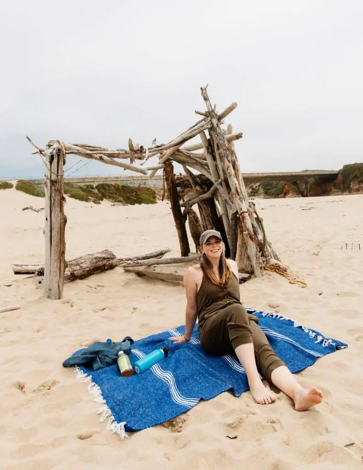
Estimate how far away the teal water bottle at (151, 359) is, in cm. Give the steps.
Edges: (134, 370), (167, 347)
True size ≈ 36.9 cm
Size in the image = √((167 - 134)² + (370 - 347)²) = 40 px
Focal length ≈ 340 px
Depth = focal length · true size / size in the image = 340 · 36.9 / 40 = 313.6 cm
